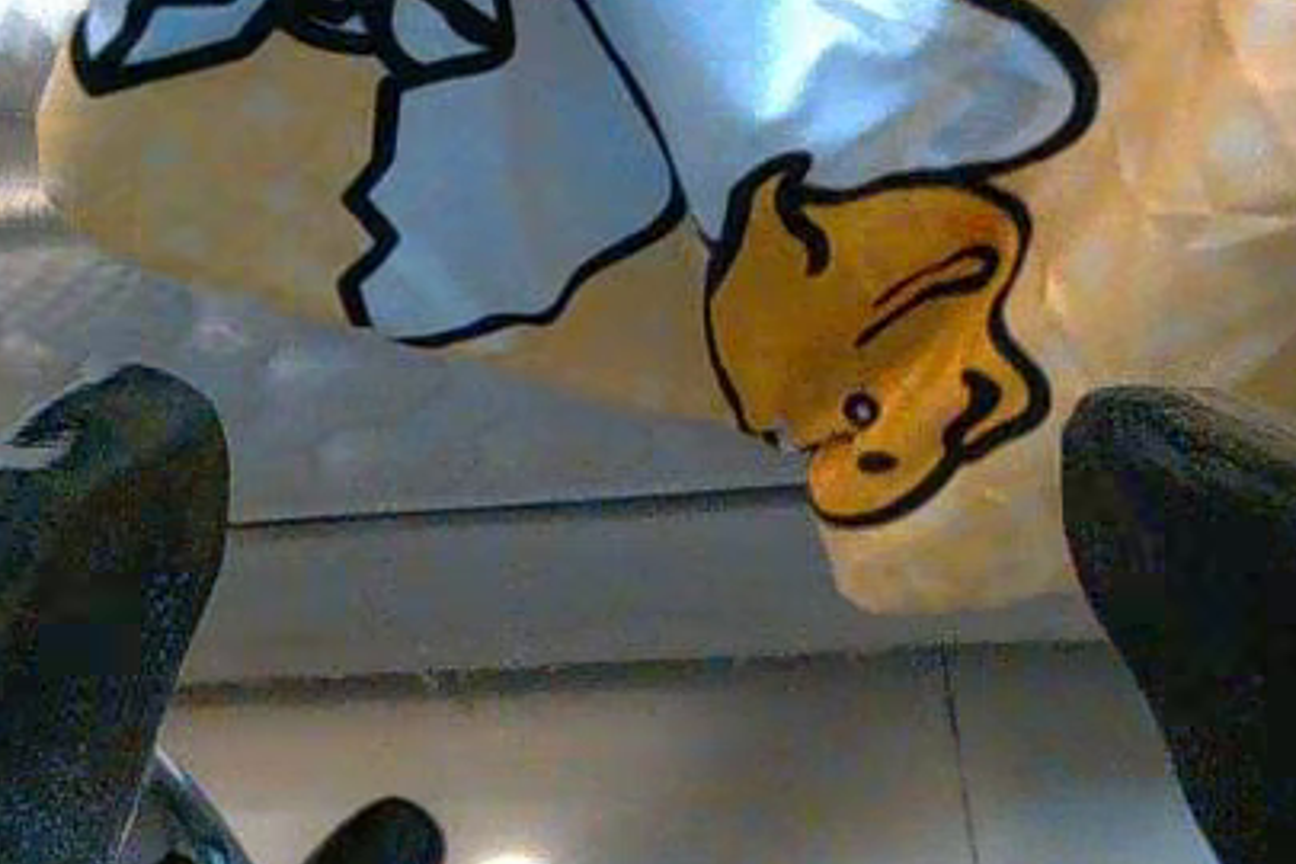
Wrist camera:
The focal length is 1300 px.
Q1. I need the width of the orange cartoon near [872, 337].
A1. 8.2cm

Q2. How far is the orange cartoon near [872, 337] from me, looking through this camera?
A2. 35.8cm

